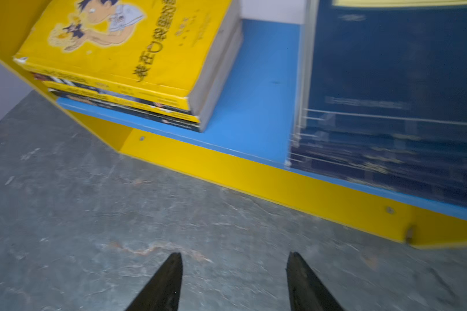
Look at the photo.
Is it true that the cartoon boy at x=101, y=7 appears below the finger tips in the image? No.
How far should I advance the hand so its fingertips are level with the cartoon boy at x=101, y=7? Close to 191 mm.
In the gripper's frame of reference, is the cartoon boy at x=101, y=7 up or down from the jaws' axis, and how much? Go 126 mm up.
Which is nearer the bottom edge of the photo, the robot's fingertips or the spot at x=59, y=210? The robot's fingertips are nearer the bottom of the photo than the spot at x=59, y=210.
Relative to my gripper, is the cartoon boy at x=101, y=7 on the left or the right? Left.
